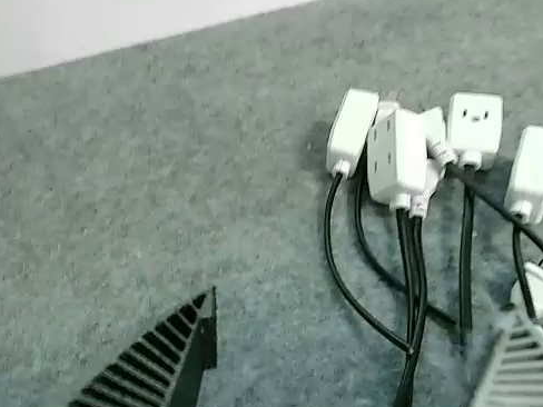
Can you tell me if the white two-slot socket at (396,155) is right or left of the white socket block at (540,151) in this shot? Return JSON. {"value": "left"}
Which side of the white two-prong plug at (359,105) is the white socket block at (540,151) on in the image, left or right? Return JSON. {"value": "right"}
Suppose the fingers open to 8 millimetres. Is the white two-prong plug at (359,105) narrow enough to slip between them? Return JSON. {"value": false}
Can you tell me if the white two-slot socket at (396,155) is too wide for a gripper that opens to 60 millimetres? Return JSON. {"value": false}
